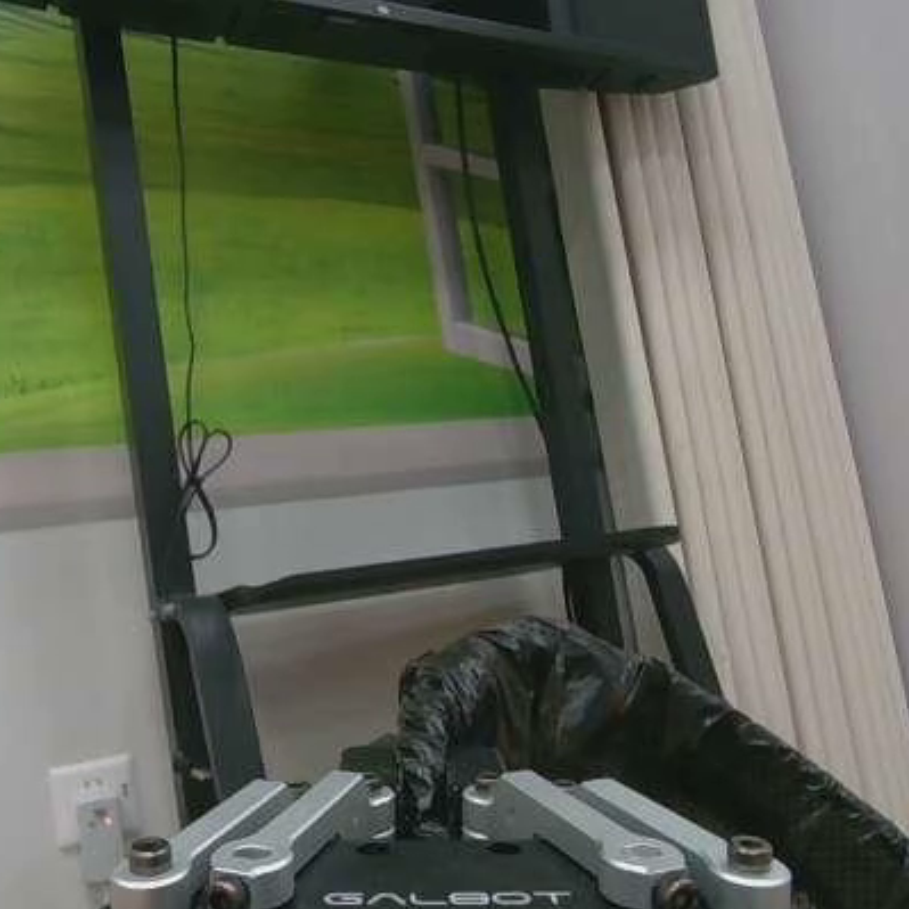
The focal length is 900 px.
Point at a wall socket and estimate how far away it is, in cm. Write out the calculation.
Position in the image: (87, 782)
Edges: (54, 810), (136, 792)
Apparent span = sqrt((136 - 54)^2 + (810 - 792)^2) = 84 px
Real span: about 8.5 cm
Distance = focal length * real span / apparent span = 900 * 8.5 / 84 = 91.1 cm
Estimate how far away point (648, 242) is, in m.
1.160
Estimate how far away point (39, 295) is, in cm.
98.7
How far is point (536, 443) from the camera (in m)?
1.229
